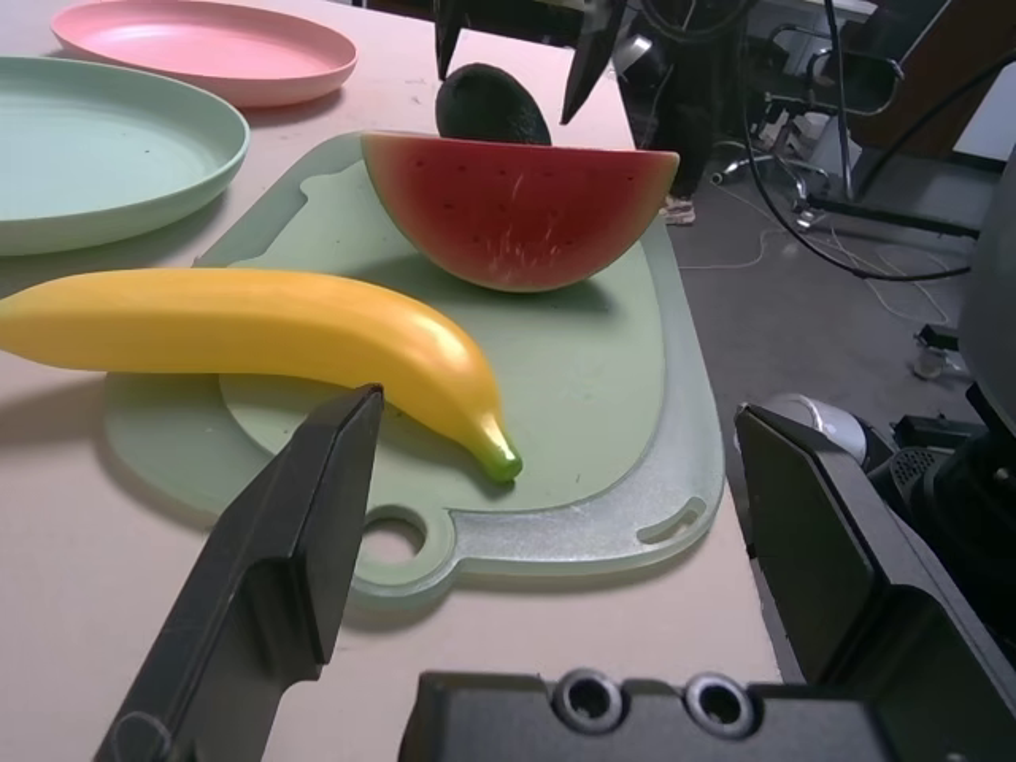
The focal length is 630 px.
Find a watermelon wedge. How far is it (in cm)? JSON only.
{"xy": [510, 215], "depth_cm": 24.3}
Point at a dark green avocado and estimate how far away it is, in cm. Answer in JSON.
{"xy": [484, 103], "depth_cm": 29.3}
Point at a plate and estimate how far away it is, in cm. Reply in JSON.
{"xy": [115, 151], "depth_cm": 31.2}
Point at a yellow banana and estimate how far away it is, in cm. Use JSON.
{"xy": [329, 329], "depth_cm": 18.6}
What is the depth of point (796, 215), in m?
2.679
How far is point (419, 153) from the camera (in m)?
0.231
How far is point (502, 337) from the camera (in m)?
0.243
